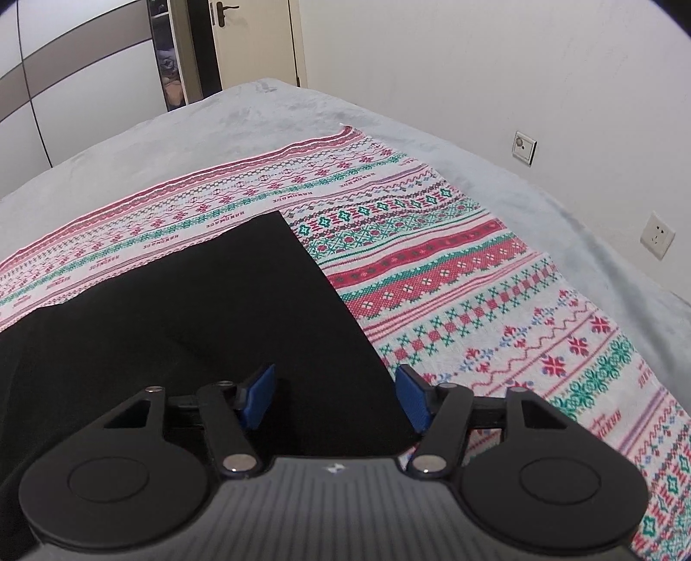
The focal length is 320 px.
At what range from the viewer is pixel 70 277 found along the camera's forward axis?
0.257m

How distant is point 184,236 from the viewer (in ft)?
0.912

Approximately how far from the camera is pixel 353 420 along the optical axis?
0.142 m

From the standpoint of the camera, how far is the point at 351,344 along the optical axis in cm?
17.3

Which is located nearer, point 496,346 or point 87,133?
point 496,346

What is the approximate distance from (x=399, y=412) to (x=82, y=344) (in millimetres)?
223

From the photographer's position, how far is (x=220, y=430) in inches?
2.64

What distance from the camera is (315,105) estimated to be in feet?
1.926

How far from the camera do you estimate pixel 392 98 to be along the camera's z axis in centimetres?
134.7

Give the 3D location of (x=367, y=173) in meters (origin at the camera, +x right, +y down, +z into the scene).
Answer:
(0.035, -0.126, 0.322)

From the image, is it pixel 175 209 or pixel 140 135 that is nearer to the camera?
pixel 175 209

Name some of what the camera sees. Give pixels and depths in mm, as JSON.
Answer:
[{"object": "door", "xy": [255, 39], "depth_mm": 1578}, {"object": "patterned cloth", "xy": [475, 302], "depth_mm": 183}, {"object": "pants", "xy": [172, 302], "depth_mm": 205}, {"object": "grey-blue bed cover", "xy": [215, 129], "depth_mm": 577}]

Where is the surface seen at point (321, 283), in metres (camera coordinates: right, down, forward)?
(-0.008, -0.006, 0.208)

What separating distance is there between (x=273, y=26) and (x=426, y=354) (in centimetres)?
241.9

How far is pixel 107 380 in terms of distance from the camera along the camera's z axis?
0.524 feet

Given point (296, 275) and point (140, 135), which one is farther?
point (140, 135)

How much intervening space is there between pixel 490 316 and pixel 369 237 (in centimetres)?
11.0

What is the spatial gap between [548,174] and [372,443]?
3.276 ft
